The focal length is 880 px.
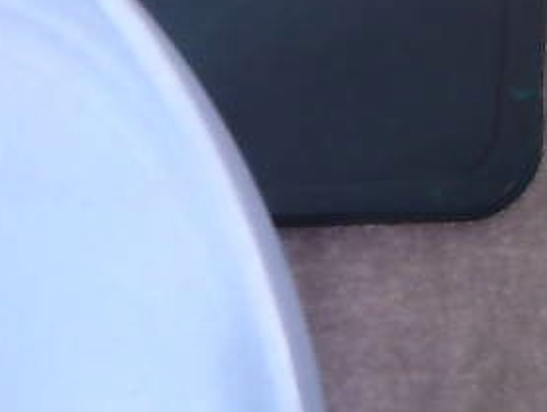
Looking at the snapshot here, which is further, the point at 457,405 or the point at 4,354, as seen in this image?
the point at 457,405

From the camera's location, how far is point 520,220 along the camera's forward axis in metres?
0.272

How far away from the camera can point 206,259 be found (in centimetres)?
13.3

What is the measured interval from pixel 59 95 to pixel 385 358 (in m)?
0.159

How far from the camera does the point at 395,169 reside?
0.957 ft

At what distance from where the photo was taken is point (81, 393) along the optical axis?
0.159 m

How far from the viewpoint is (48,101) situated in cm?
15.2

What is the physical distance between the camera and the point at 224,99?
0.333 meters

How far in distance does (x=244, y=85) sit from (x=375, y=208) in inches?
3.02

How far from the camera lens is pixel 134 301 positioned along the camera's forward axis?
14.7 cm

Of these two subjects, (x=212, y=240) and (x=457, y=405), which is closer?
(x=212, y=240)

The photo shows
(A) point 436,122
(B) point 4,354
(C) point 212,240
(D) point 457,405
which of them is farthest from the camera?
(A) point 436,122

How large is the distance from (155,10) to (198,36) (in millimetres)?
26

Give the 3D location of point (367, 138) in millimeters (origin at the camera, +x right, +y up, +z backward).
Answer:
(32, 23, -301)

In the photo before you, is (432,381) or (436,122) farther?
(436,122)

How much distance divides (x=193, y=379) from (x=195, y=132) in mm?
54

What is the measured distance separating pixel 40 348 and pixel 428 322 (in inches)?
5.60

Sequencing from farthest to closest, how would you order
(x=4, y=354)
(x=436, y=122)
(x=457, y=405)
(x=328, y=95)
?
(x=328, y=95)
(x=436, y=122)
(x=457, y=405)
(x=4, y=354)

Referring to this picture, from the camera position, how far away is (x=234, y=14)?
345 mm

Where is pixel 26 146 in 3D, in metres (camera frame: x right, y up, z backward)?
(-0.043, 0.010, -0.158)

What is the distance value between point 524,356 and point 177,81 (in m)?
0.187

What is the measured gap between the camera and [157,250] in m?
0.141

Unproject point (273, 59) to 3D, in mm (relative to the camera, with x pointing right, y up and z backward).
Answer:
(0, 53, -329)
